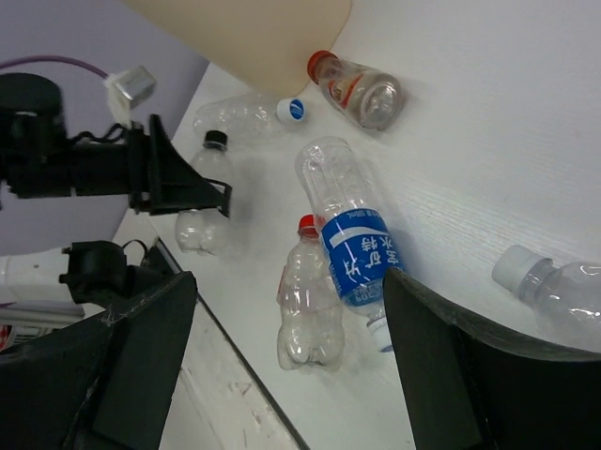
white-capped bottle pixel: (554, 281)
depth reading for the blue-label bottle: 0.308 m
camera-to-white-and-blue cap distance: 0.456 m
